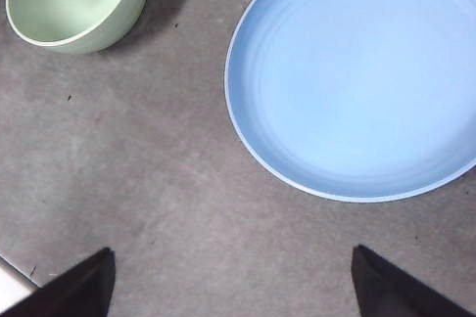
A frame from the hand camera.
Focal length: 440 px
left or right of the gripper, the green bowl located at 80,15? -> left
In this wrist-cam shot, is the blue plate located at 378,67 on the left or the right side of the fingers? -> right
Does pointing the jaws straight at the green bowl located at 80,15 require an upward or a downward shift in the gripper camera image? -> up
Determine if the end effector, advanced 31 centimetres along its pointing direction, would still be short of the blue plate located at 378,67. Reply YES or NO. -> NO
Before grasping, in my camera's picture, do I need to go up or down to point straight at the blue plate located at 378,67? -> up
